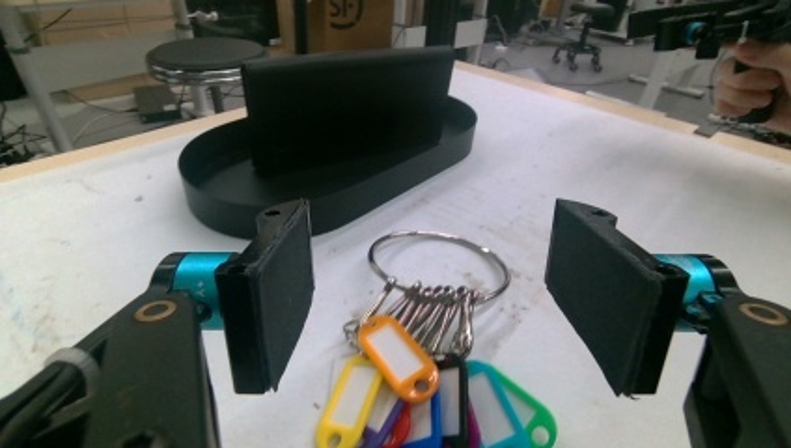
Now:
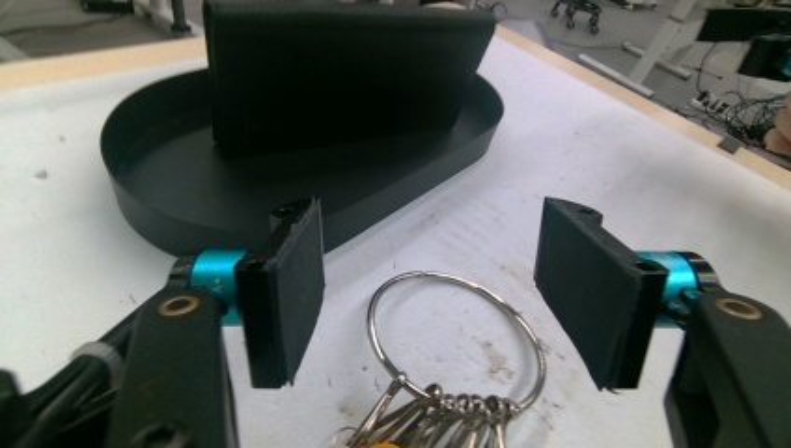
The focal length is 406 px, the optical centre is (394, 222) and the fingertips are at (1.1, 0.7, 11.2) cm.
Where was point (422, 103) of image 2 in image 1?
[408, 121]
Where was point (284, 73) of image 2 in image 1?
[299, 108]
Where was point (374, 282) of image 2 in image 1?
[374, 240]
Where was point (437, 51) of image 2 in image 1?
[413, 79]
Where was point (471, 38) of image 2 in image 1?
[437, 67]
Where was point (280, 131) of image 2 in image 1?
[301, 153]
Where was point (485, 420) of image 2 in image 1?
[454, 300]
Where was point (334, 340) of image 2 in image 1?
[348, 276]
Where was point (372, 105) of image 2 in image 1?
[368, 126]
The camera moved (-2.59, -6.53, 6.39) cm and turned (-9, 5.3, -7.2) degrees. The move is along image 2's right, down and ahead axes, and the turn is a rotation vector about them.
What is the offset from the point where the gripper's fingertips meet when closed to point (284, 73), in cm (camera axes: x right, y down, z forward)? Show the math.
In image 1: (299, 108)
Lens distortion: small
With the camera's turn undone = (299, 108) rotated by (9, -5.3, 7.2) degrees = (272, 17)
Shift in y = 17 - 73 = -56 px
Pixels from centre = 17 - 222 = -205 px
Depth = (focal length · move down - pixels from centre · move ahead) / shift = (406 · (-6.53) - (-205) · 6.39) / (-56) = (-2651.18 - (-1309.95)) / (-56) = -1341.23 / (-56) = 24.0 cm
Right of the camera = (x - centre x) · depth / focal length = (284 - 394) · 24.0 / 406 = -6.5 cm
Down from the camera = (y - centre y) · depth / focal length = (73 - 222) · 24.0 / 406 = -8.8 cm
Offset = (right, down, depth) - fingertips = (-6.5, -8.8, 24.0) - (1.1, 0.7, 11.2) = (-7.6, -9.5, 12.8) cm
If I closed now, would that point be between the fingertips? no
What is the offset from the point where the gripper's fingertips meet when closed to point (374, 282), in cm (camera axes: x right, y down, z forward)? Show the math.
In image 1: (374, 240)
Lens distortion: small
With the camera's turn undone = (374, 240) rotated by (9, -5.3, 7.2) degrees = (338, 171)
Shift in y = 171 - 282 = -111 px
Pixels from centre = 171 - 222 = -51 px
Depth = (focal length · move down - pixels from centre · move ahead) / shift = (406 · (-6.53) - (-51) · 6.39) / (-111) = (-2651.18 - (-325.89)) / (-111) = -2325.29 / (-111) = 20.9 cm
Right of the camera = (x - centre x) · depth / focal length = (374 - 394) · 20.9 / 406 = -1.0 cm
Down from the camera = (y - centre y) · depth / focal length = (282 - 222) · 20.9 / 406 = 3.1 cm
Offset = (right, down, depth) - fingertips = (-1.0, 3.1, 20.9) - (1.1, 0.7, 11.2) = (-2.1, 2.4, 9.7) cm
If I closed now, would that point be between the fingertips? no
